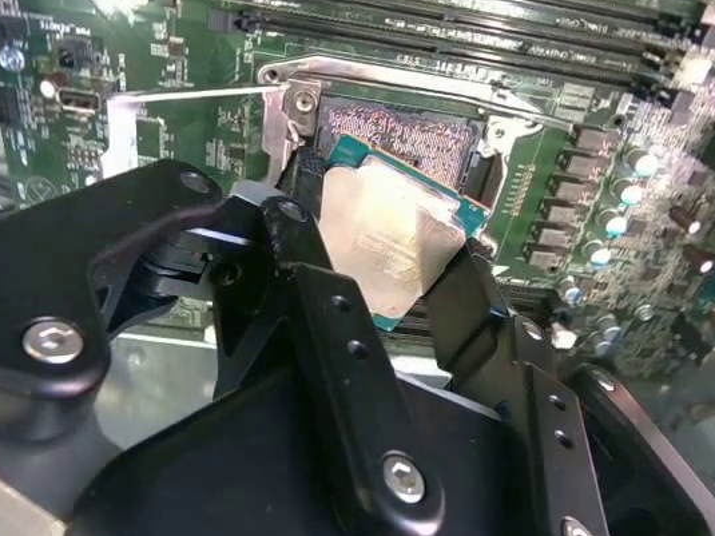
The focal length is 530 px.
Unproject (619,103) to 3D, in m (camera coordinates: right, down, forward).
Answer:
(0.094, -0.059, 0.188)

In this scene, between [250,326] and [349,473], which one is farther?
[250,326]

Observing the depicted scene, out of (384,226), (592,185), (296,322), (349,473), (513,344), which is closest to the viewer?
(349,473)

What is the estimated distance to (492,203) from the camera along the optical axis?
0.659 ft

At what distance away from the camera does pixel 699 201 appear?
210 millimetres

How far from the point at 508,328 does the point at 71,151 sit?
6.64 inches

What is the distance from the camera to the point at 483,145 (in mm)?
194

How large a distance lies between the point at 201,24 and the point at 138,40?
22mm

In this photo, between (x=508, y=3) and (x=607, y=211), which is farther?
(x=607, y=211)

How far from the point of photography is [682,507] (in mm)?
89

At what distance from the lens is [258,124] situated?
0.190 metres

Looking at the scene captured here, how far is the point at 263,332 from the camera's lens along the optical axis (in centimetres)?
9.2

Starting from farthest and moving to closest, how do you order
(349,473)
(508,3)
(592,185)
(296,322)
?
(592,185) > (508,3) > (296,322) > (349,473)

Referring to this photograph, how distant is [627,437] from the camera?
0.102 m

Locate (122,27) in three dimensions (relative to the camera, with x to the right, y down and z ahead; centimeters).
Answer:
(-7.8, -7.9, 17.0)

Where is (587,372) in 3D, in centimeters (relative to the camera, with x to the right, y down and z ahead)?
(5.0, 2.2, 11.6)

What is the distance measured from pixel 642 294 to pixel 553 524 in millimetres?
198

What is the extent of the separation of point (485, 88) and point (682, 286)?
13.2 cm

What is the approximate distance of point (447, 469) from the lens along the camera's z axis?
0.076 meters

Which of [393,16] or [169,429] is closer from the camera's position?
[169,429]

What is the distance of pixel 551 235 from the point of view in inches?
8.30

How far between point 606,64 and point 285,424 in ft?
0.557

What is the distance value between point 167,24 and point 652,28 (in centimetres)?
15.8
